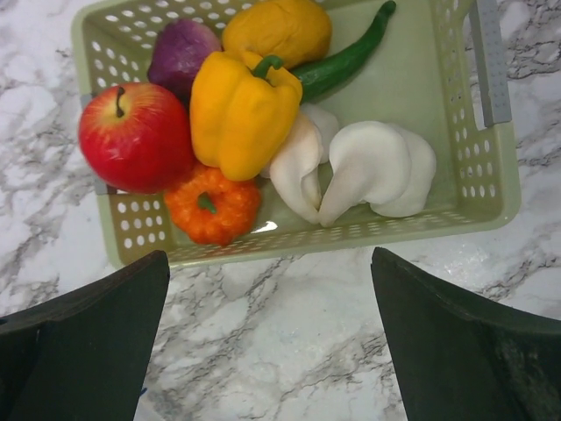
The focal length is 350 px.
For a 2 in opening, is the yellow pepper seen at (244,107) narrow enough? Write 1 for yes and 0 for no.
0
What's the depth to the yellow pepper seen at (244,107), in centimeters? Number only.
21.6
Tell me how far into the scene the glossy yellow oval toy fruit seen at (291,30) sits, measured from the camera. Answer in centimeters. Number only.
25.2
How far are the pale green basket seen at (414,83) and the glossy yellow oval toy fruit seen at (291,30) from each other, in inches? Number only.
4.6
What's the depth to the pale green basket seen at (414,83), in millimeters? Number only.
294
